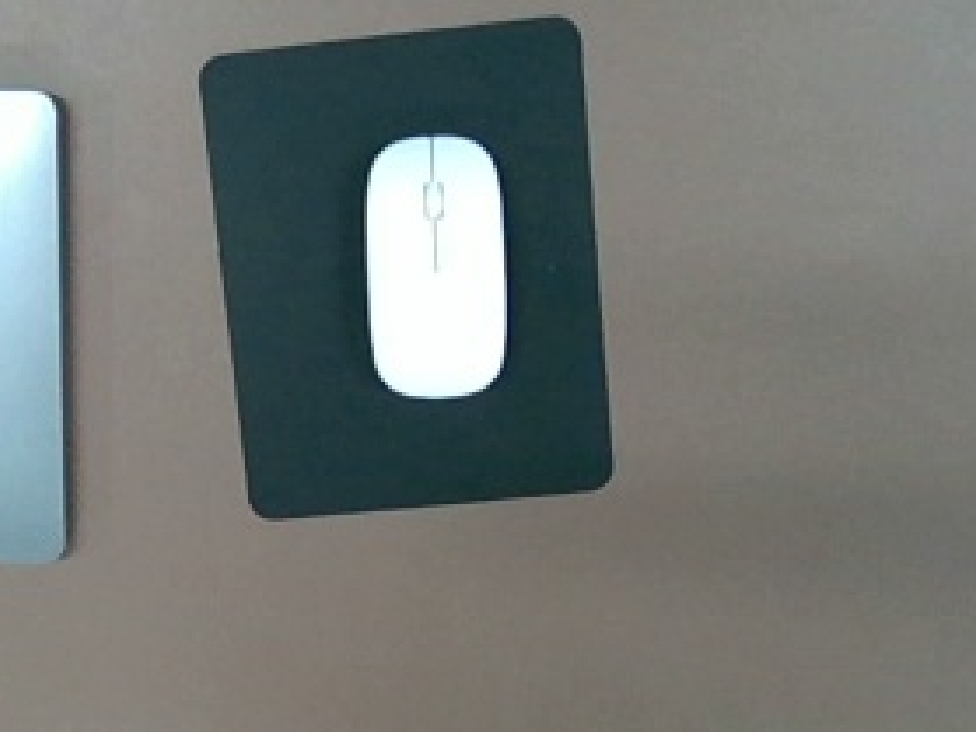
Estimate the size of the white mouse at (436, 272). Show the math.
Physical size ≈ 11.0 cm
Endpoints: (432, 137), (440, 396)
Size in pixels = √((440 - 432)² + (396 - 137)²) = 259 px
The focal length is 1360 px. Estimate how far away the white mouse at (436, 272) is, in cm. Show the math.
Depth = focal length × physical size / size in pixels = 1360 × 11.0 / 259 = 57.8 cm
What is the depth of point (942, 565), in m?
0.609
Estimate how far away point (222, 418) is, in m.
0.615
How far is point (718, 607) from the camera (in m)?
0.618
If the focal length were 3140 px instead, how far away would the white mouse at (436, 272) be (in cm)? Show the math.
Depth = focal length × physical size / size in pixels = 3140 × 11.0 / 259 = 133.4 cm
